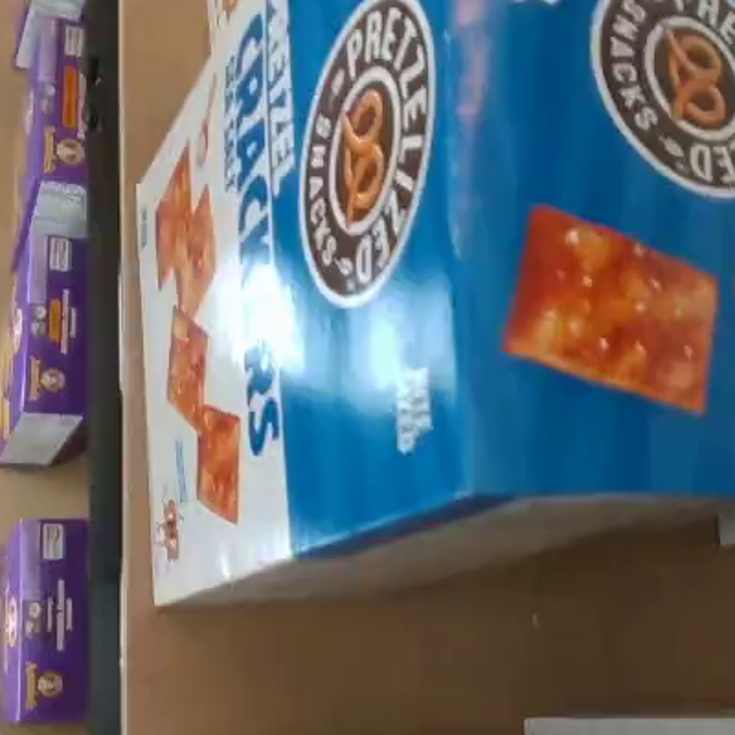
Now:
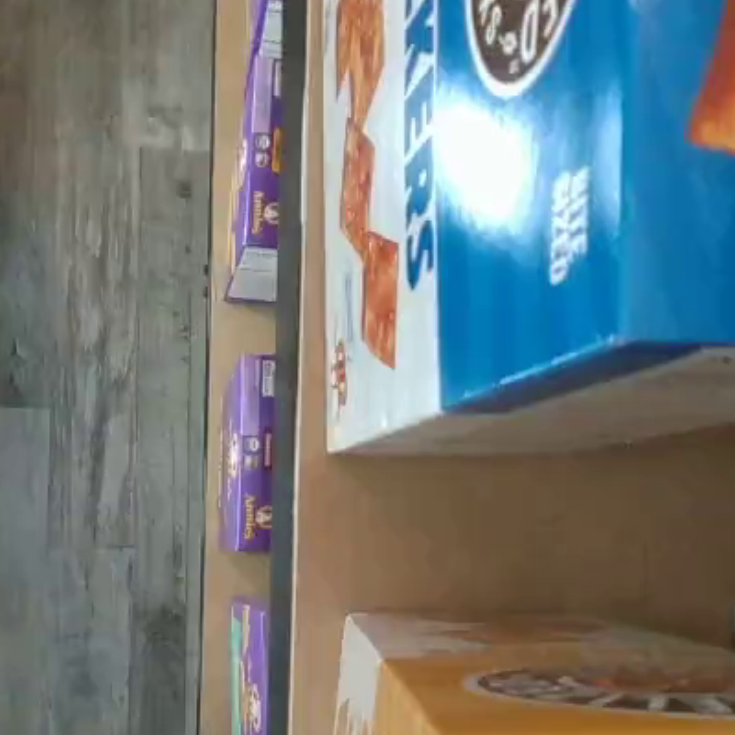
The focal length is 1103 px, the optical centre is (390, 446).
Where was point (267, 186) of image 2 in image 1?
[44, 354]
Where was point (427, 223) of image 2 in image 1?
[270, 401]
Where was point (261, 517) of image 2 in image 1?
[44, 685]
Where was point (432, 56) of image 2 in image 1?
[269, 267]
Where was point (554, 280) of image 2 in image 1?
[403, 449]
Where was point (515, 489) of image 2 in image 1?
[328, 630]
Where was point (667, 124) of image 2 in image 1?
[487, 338]
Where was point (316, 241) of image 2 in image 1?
[138, 411]
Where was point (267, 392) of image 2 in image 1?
[51, 555]
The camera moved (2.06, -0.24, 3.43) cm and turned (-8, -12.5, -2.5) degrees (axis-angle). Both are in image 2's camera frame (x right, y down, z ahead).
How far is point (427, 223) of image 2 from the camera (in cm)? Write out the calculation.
Match in image 1: (270, 401)
Lens distortion: small
Without the rotation = (270, 401) rotated by (8, 12.5, 2.5) degrees = (517, 244)
Parallax in x = 517 - 427 = 90 px
Pixels from centre = 517 - 390 = 127 px
Depth = (focal length × move right - pixels from centre × move ahead) / parallax = (1103 × 2.06 - 127 × 3.43) / 90 = (2272.18 - 435.61) / 90 = 1836.57 / 90 = 20.4 cm
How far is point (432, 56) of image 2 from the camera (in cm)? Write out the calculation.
Match in image 1: (269, 267)
Lens distortion: small
Without the rotation = (269, 267) rotated by (8, 12.5, 2.5) degrees = (523, 103)
Parallax in x = 523 - 432 = 91 px
Pixels from centre = 523 - 390 = 133 px
Depth = (focal length × move right - pixels from centre × move ahead) / parallax = (1103 × 2.06 - 133 × 3.43) / 91 = (2272.18 - 456.19) / 91 = 1815.99 / 91 = 20.0 cm
